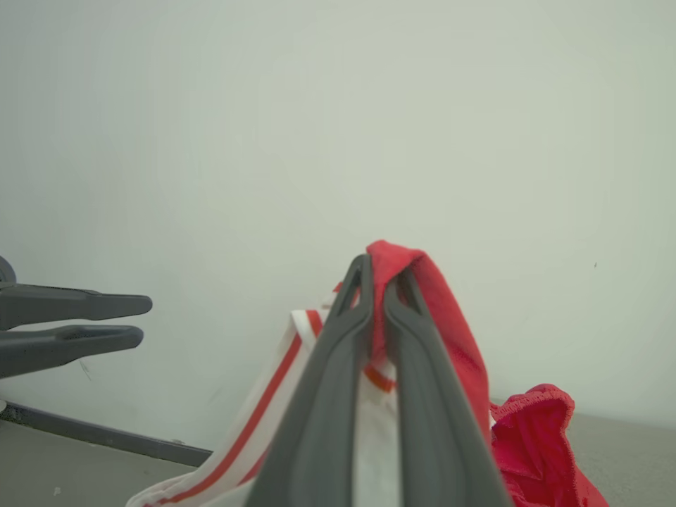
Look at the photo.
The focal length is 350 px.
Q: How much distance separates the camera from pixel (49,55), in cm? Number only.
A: 52.8
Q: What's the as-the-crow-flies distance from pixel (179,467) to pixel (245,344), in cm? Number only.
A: 31.2
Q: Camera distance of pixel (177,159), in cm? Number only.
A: 55.7
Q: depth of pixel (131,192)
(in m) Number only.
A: 0.579
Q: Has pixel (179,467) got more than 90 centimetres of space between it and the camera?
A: no
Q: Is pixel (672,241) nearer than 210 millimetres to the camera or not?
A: no
